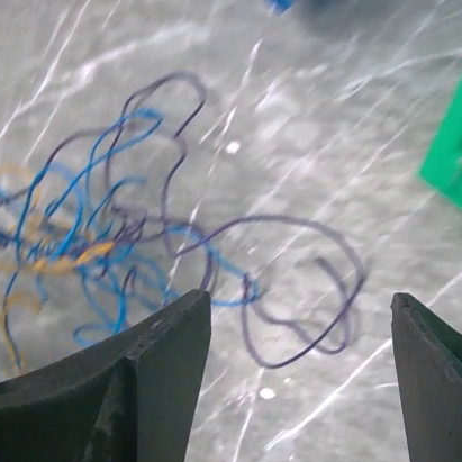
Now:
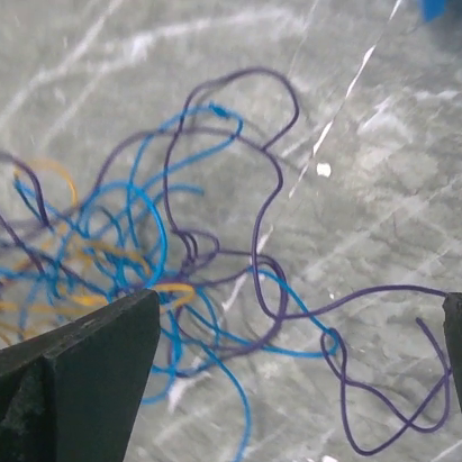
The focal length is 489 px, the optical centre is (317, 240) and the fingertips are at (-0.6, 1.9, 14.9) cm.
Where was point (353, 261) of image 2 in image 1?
[264, 218]
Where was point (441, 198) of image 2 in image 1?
[325, 155]
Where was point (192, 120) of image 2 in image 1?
[129, 124]
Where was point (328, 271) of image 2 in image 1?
[246, 230]
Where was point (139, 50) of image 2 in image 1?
[87, 75]
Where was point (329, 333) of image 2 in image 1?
[253, 282]
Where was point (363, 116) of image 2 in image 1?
[258, 98]
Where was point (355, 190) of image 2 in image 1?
[259, 160]
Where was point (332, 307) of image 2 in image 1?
[252, 260]
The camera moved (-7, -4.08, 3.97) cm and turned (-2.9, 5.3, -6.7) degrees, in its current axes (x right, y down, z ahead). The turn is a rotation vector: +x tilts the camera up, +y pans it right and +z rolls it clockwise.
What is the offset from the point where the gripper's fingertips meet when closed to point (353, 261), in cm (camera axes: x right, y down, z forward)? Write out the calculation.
In image 1: (264, 218)
Lens distortion: small
With the camera's turn undone = (264, 218) rotated by (2.9, -5.3, 6.7) degrees = (222, 184)
Shift in x = 222 - 353 = -131 px
Pixels from centre = 222 - 317 = -95 px
Depth = (focal length * move right - pixels from centre * move ahead) / shift = (489 * (-7) - (-95) * 3.97) / (-131) = (-3423 - (-377.15)) / (-131) = -3045.85 / (-131) = 23.3 cm
Right of the camera = (x - centre x) * depth / focal length = (353 - 317) * 23.3 / 489 = 1.7 cm
Down from the camera = (y - centre y) * depth / focal length = (261 - 240) * 23.3 / 489 = 1.0 cm
Offset = (right, down, depth) - fingertips = (1.7, 1.0, 23.3) - (-0.6, 1.9, 14.9) = (2.3, -0.9, 8.4) cm
Between the fingers? no
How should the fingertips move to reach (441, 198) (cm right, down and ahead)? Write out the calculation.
In image 1: (325, 155)
Lens distortion: small
With the camera's turn undone = (325, 155) rotated by (2.9, -5.3, 6.7) degrees = (291, 128)
Shift in x = 291 - 441 = -150 px
Pixels from centre = 291 - 317 = -26 px
Depth = (focal length * move right - pixels from centre * move ahead) / shift = (489 * (-7) - (-26) * 3.97) / (-150) = (-3423 - (-103.22)) / (-150) = -3319.78 / (-150) = 22.1 cm
Right of the camera = (x - centre x) * depth / focal length = (441 - 317) * 22.1 / 489 = 5.6 cm
Down from the camera = (y - centre y) * depth / focal length = (198 - 240) * 22.1 / 489 = -1.9 cm
Offset = (right, down, depth) - fingertips = (5.6, -1.9, 22.1) - (-0.6, 1.9, 14.9) = (6.2, -3.8, 7.2) cm
Between the fingers? no
